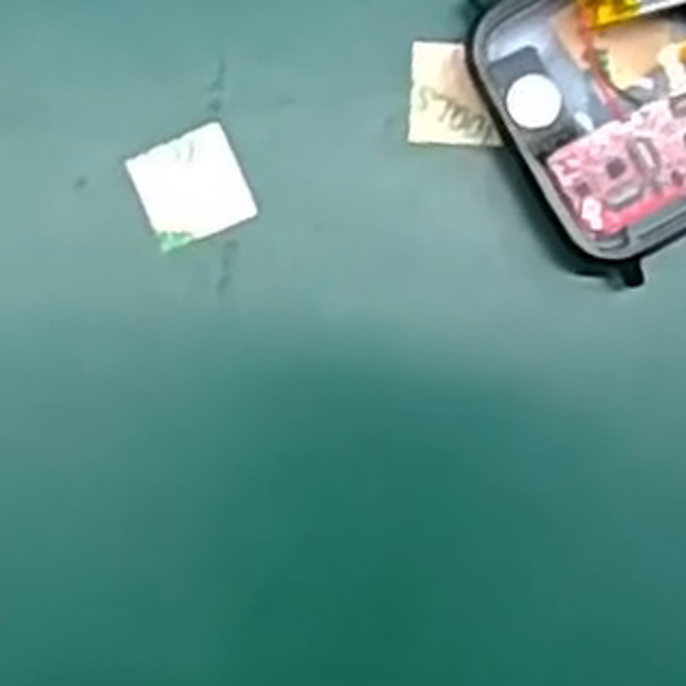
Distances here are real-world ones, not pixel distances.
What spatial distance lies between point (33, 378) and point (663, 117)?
10.2 centimetres

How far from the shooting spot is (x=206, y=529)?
0.769 ft

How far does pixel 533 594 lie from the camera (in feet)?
0.78

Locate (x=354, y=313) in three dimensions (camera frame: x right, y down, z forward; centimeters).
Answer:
(0.2, -0.4, 23.5)

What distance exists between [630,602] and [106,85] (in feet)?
0.37

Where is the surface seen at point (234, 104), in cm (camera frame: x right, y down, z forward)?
(-1.6, -3.6, 23.3)

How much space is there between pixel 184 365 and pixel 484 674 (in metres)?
0.07

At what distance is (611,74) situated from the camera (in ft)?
0.77

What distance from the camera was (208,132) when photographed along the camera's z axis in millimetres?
233

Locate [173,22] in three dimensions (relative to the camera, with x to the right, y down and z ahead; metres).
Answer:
(-0.026, -0.048, 0.233)

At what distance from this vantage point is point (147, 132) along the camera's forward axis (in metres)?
0.23

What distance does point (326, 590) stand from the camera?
236 millimetres

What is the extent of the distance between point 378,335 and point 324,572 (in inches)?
1.45

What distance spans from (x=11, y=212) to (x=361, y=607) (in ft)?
0.26

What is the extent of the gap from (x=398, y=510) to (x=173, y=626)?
0.04 metres

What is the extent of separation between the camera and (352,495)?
236mm

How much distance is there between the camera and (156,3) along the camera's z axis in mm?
233

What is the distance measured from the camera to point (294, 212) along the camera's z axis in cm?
23.4
